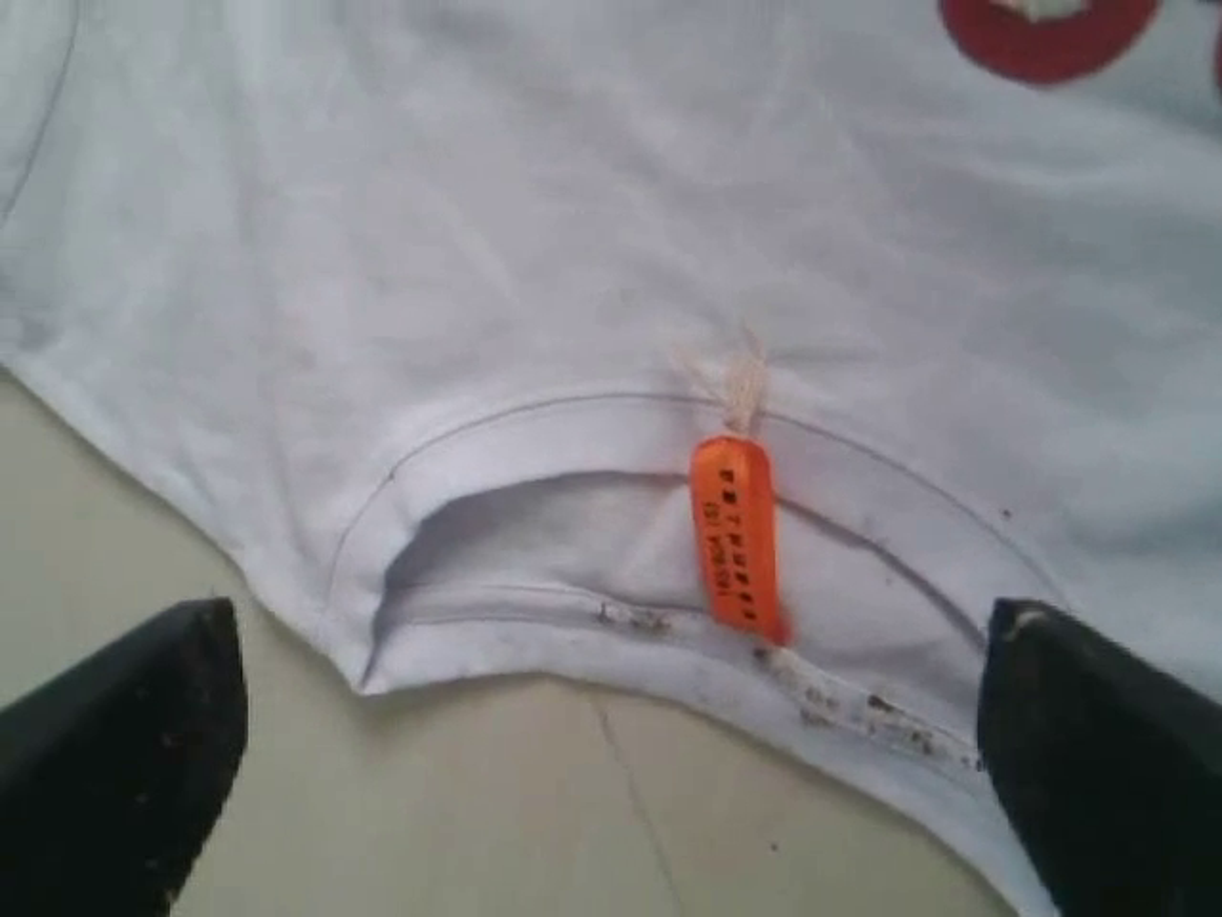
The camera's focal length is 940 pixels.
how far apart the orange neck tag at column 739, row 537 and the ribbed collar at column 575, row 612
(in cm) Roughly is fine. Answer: 5 cm.
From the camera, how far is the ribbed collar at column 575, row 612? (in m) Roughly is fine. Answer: 0.24 m.
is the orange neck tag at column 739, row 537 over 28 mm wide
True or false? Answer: False.
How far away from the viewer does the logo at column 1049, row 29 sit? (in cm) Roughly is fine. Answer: 18 cm.
